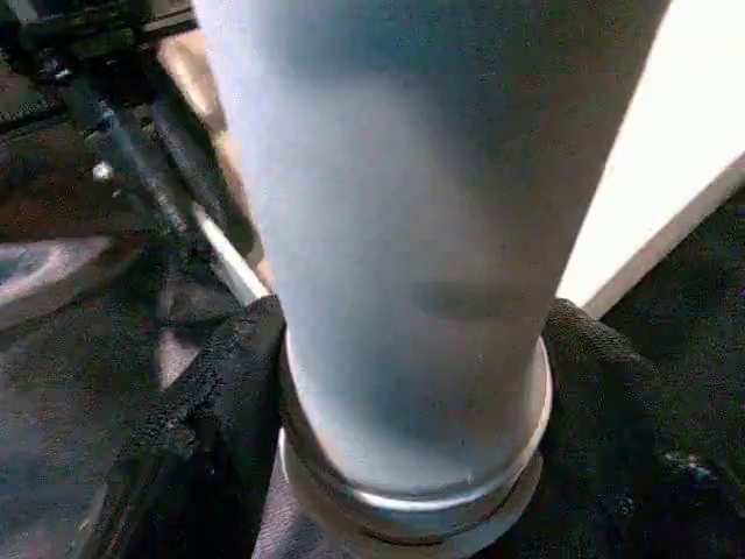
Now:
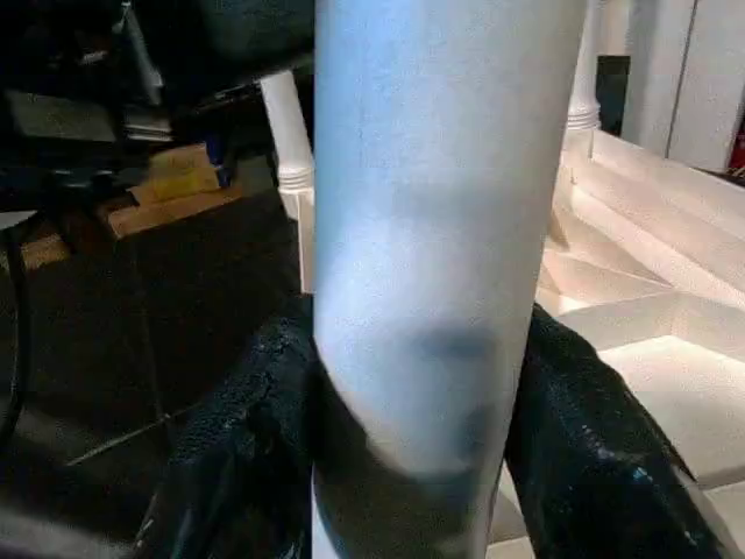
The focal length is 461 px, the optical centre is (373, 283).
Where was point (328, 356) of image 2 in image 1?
moved
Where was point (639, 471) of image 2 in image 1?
on the gripper
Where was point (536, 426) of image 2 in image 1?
on the gripper
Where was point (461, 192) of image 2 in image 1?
moved
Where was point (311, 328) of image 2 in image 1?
on the gripper
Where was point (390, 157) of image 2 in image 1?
moved
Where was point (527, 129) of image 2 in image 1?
moved
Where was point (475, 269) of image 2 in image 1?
moved
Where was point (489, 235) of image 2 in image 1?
moved
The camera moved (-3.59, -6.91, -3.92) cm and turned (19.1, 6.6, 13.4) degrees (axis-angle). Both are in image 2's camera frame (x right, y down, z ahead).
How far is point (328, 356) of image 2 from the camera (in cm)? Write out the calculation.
In image 1: it moved, so can't triangulate
Estimated depth ≈ 8.0 cm
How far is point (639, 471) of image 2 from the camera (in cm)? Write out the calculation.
In image 1: it moves with the camera, so can't triangulate
Estimated depth ≈ 5.9 cm
